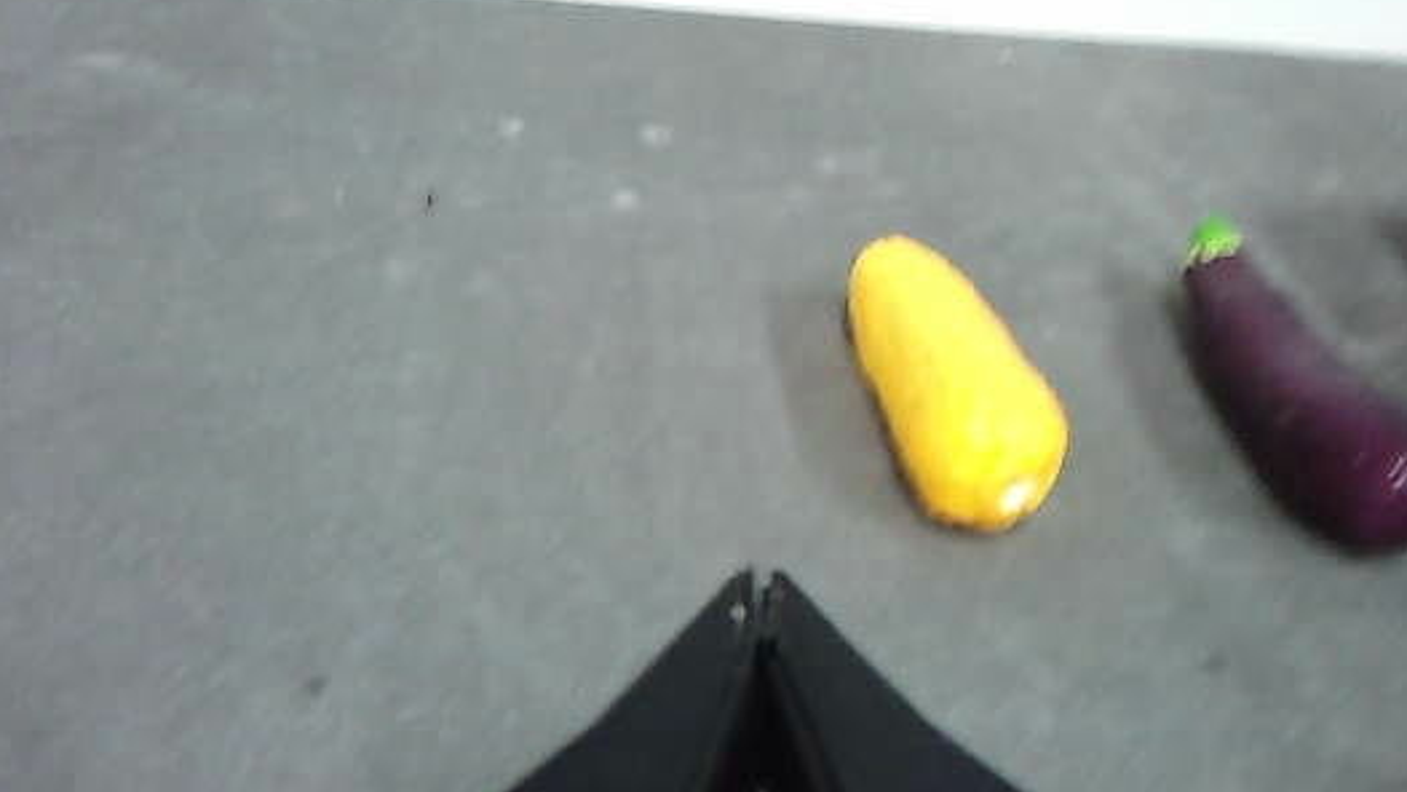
The yellow corn would fall on which page of a book spread, right or left, if the image is printed as-is?
right
Which way should the purple eggplant slide to reach the farther side edge of the photo, right or left?
left
If you stood facing the lens, would the purple eggplant be on your right compared to the yellow corn?
no
